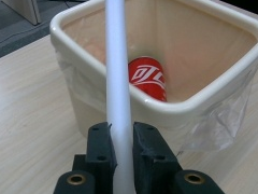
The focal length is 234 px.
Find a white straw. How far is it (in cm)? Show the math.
Location: (119, 89)
Endpoints: (110, 127), (132, 126)
Apparent size = √((132 − 110)² + (127 − 126)²) = 22 px
Actual size ≈ 1.0 cm
Depth = focal length × actual size / apparent size = 234 × 1.0 / 22 = 10.6 cm
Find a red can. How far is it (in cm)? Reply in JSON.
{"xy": [149, 79], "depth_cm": 29.2}
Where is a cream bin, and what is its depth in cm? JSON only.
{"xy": [220, 85], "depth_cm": 16.7}
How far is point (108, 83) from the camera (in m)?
0.120
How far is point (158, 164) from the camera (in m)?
0.075
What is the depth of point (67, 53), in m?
0.200
